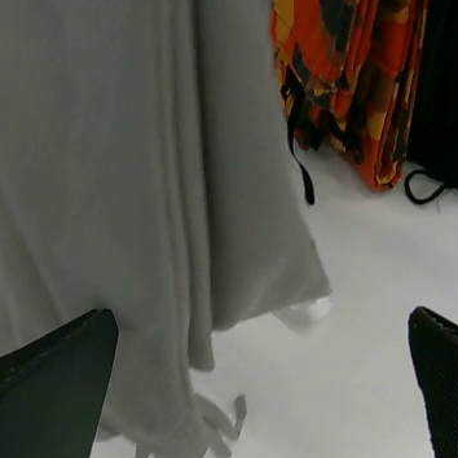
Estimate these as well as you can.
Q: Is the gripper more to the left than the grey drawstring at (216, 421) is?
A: No.
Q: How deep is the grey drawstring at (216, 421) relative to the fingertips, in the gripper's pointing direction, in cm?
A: 7.0 cm.
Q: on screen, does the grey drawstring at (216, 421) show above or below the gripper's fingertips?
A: Below.
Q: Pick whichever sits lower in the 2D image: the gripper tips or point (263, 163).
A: The gripper tips.
